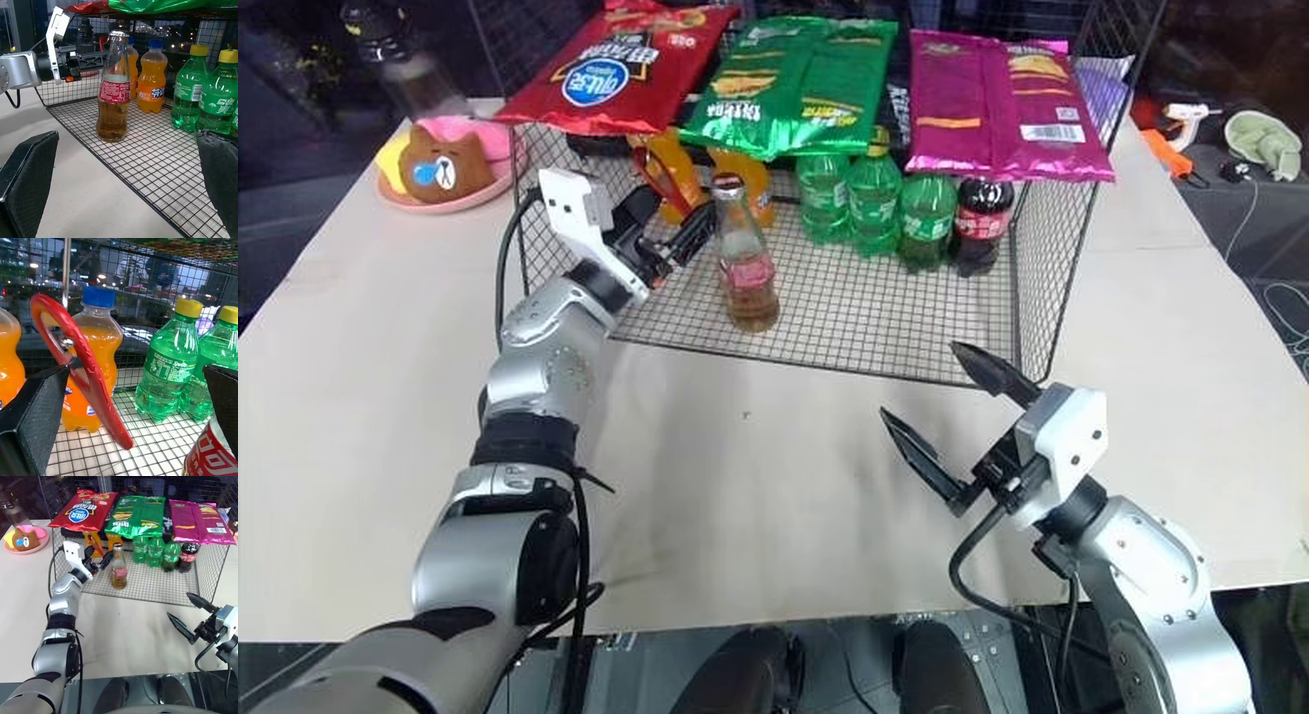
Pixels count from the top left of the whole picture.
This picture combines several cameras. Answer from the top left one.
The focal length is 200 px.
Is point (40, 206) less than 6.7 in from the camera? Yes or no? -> yes
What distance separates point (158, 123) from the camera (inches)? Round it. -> Estimated at 17 in.
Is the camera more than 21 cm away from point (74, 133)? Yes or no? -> yes
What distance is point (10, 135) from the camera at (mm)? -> Maybe 342 mm.
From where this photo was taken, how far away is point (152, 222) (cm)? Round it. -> Close to 21 cm.
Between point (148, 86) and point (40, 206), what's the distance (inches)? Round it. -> About 15 in.
